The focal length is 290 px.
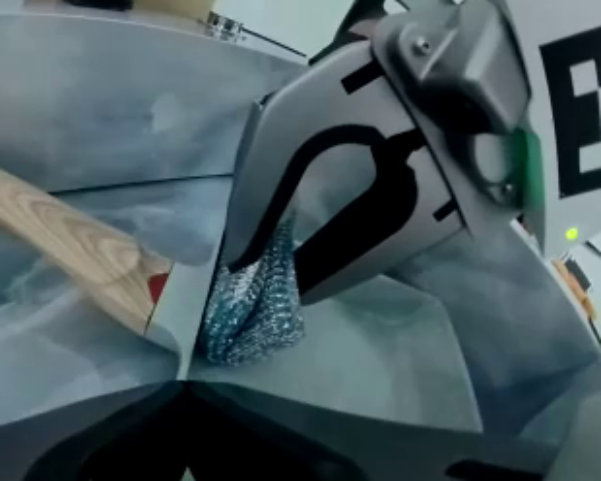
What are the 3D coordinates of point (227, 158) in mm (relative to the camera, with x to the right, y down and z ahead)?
(-71, -86, 291)

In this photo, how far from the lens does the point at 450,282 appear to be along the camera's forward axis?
26.4 centimetres

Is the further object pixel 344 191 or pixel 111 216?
pixel 344 191

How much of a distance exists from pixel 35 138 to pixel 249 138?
14.5cm

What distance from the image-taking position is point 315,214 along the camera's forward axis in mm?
330

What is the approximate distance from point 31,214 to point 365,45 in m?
0.155

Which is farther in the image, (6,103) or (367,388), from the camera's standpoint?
(367,388)

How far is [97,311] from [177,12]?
1.035 feet

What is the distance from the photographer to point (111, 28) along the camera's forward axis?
0.122 meters

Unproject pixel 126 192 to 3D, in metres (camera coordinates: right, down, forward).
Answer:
(-0.144, -0.042, 0.217)

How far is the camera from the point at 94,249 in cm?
10.7

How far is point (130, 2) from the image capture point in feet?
0.496

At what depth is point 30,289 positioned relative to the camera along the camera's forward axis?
0.384 feet

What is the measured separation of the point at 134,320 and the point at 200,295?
3.6cm

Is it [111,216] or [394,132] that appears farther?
[111,216]

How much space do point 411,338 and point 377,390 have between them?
7.4 centimetres

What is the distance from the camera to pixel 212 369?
0.496 feet

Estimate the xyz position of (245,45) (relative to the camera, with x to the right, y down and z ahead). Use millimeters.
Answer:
(-33, -154, 208)

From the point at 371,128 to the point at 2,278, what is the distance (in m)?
0.207

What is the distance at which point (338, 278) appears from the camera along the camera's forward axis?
154 millimetres

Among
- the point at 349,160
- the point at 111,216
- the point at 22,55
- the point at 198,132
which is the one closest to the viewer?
the point at 22,55

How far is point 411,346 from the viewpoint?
0.261 meters

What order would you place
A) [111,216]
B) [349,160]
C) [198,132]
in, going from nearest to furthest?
[111,216] → [198,132] → [349,160]
